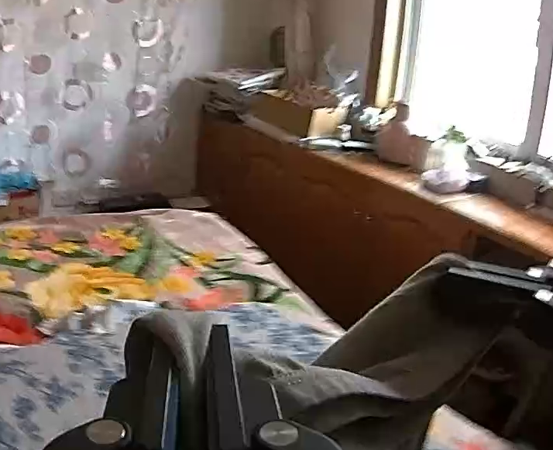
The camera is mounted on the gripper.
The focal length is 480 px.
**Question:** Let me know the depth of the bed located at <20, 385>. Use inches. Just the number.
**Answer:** 16.2

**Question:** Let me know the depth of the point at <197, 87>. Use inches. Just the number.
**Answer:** 86.8

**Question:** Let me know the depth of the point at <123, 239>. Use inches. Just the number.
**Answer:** 53.1

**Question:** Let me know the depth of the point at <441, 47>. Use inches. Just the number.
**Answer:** 73.2

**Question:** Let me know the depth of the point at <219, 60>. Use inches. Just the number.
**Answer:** 87.7

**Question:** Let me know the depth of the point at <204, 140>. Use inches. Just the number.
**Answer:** 89.6

